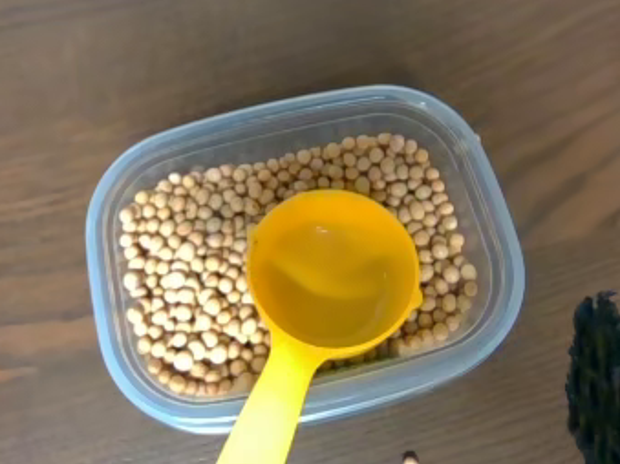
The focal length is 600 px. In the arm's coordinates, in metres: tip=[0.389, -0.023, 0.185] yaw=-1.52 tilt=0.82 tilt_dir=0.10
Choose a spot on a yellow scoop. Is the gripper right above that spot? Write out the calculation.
Yellow scoop: at (326, 289)
Spot straight below the gripper: (270, 406)
Offset right in the picture ≈ 0.021 m
Offset up in the picture ≈ 0.043 m
Picture right, in the arm's axes = (cos(yaw), sin(yaw)) = (cos(-1.52), sin(-1.52)) = (0.051, -0.999)
Picture up, in the arm's axes = (-sin(yaw), cos(yaw)) = (0.999, 0.051)
Move = offset right × picture right + offset up × picture up = 0.021 × (0.051, -0.999) + 0.043 × (0.999, 0.051) = (0.044, -0.019) m
Target = tip + move = (0.389, -0.023) + (0.044, -0.019) = (0.433, -0.042) m
Distance to move = √(0.044² + (-0.019)²) = 0.048 m
Lined up (within 0.02 m)? 0.048 ≥ 0.02, so no
